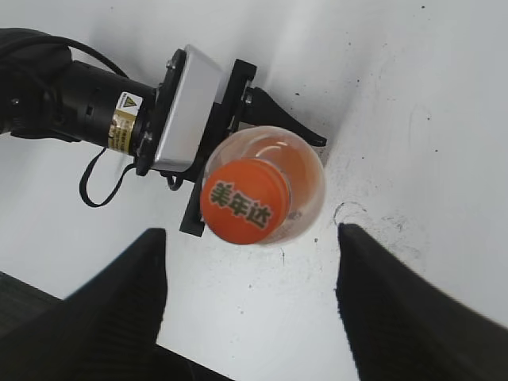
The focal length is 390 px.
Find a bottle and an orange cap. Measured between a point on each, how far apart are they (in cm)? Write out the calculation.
Bottle: at (263, 190), depth ≈ 13.6 cm
Orange cap: at (246, 200), depth ≈ 13.6 cm
Offset across the image ≈ 0.7 cm
Depth offset = 13.6 − 13.6 = 0.0 cm
Distance = √(offset across the image² + depth offset²) = √(0.7² + 0.0²) = 0.7 cm
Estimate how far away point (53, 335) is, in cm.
6.8
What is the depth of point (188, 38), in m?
0.370
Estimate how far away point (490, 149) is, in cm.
33.4
